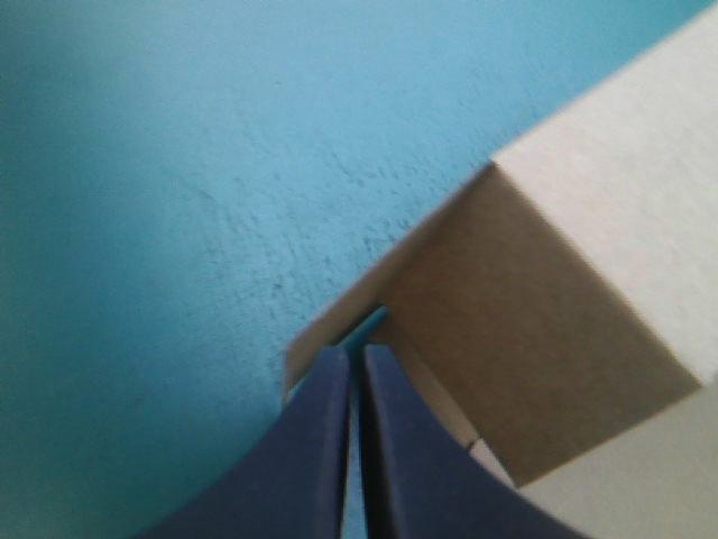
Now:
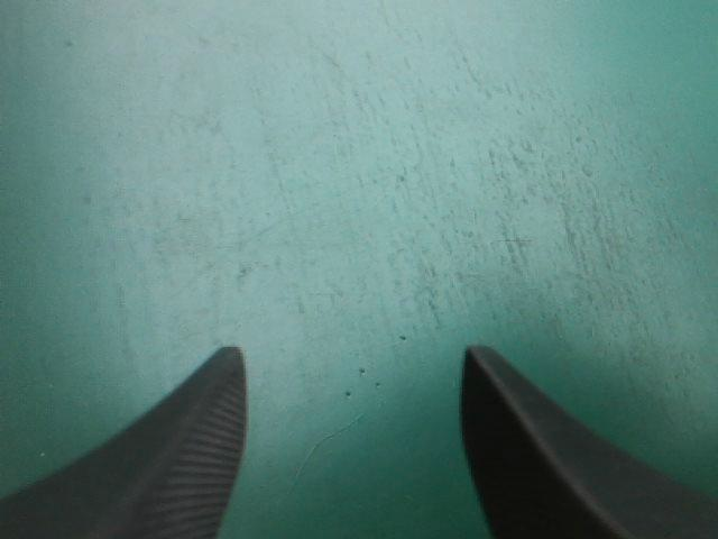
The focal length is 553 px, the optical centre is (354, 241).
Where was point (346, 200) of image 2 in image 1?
[225, 320]
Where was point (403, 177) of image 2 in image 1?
[279, 285]
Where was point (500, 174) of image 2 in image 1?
[375, 257]
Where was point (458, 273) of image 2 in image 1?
hidden
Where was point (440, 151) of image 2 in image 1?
[313, 250]
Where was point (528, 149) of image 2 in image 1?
[404, 225]
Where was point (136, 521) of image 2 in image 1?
on the gripper
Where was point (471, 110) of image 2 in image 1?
[344, 202]
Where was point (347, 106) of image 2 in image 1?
[222, 231]
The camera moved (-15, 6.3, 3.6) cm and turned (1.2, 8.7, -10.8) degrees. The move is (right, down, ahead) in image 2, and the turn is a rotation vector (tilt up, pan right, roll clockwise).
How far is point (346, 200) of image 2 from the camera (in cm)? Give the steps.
Same point in image 1: (225, 320)
Lens distortion: small
Without the rotation = (225, 320) rotated by (-1.2, -8.7, 10.8) degrees = (118, 301)
Parallax in x = 118 - 346 = -228 px
Pixels from centre = 118 - 354 = -236 px
Depth = (focal length * move right - pixels from centre * move ahead) / parallax = (553 * (-15) - (-236) * 3.6) / (-228) = (-8295 - (-849.6)) / (-228) = -7445.4 / (-228) = 32.7 cm
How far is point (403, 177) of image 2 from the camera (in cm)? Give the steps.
Same point in image 1: (279, 285)
Lens distortion: small
Without the rotation = (279, 285) rotated by (-1.2, -8.7, 10.8) degrees = (183, 275)
Parallax in x = 183 - 403 = -220 px
Pixels from centre = 183 - 354 = -171 px
Depth = (focal length * move right - pixels from centre * move ahead) / parallax = (553 * (-15) - (-171) * 3.6) / (-220) = (-8295 - (-615.6)) / (-220) = -7679.4 / (-220) = 34.9 cm
